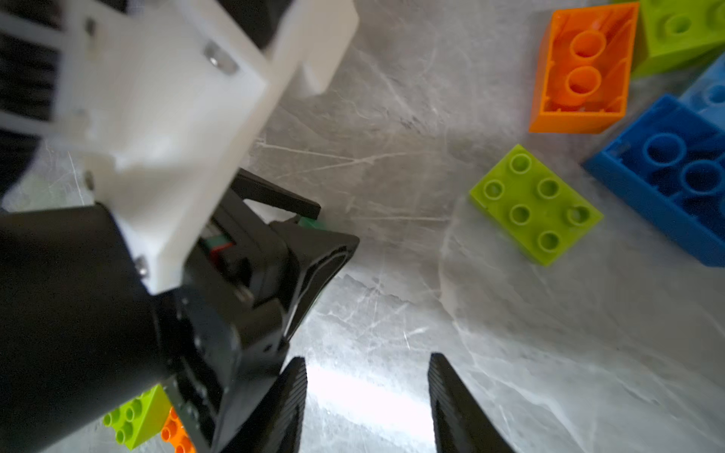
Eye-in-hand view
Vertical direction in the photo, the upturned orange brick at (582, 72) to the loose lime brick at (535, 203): down.
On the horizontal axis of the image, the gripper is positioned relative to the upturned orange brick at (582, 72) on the left.
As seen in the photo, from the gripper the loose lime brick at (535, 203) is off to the right.
